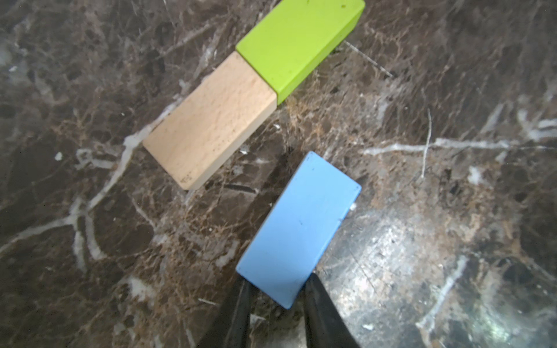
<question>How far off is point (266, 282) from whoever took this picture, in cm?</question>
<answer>8.4 cm</answer>
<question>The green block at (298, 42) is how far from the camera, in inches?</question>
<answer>3.6 in</answer>
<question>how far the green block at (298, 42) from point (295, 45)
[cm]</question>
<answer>0.2 cm</answer>
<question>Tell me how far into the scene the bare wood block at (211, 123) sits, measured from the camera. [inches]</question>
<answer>3.5 in</answer>
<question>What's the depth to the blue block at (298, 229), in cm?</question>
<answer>8.6 cm</answer>
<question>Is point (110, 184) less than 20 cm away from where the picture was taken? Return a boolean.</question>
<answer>True</answer>
